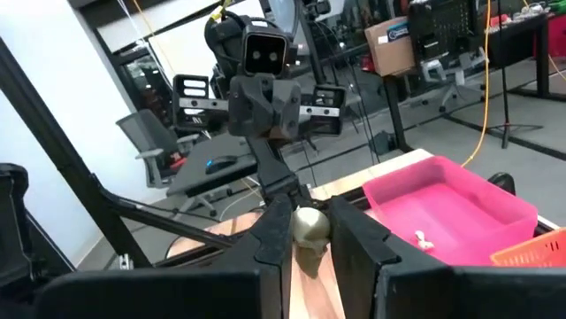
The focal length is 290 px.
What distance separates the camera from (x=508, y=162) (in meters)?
1.982

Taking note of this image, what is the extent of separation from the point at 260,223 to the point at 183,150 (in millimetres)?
3070

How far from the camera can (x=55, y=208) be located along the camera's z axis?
2515mm

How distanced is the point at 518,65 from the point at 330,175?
2870mm

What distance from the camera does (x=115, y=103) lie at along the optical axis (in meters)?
3.187

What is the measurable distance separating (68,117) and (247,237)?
336.5 centimetres

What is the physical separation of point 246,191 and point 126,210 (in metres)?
2.402

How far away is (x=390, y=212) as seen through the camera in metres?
0.613

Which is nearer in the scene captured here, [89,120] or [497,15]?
[497,15]

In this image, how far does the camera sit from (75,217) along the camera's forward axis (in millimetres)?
2695

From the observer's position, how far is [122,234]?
2.016ft

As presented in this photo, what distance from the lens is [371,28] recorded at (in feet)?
6.916

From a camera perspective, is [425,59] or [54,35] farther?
[54,35]

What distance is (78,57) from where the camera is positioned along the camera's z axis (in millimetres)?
2888

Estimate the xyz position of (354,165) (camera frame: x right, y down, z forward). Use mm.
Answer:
(616, 57, 2691)

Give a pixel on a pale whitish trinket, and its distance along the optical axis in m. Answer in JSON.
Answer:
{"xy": [309, 225], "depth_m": 0.099}

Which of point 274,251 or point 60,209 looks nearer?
point 274,251

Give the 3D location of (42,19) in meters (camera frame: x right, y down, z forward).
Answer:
(-2.311, -1.310, 2.663)
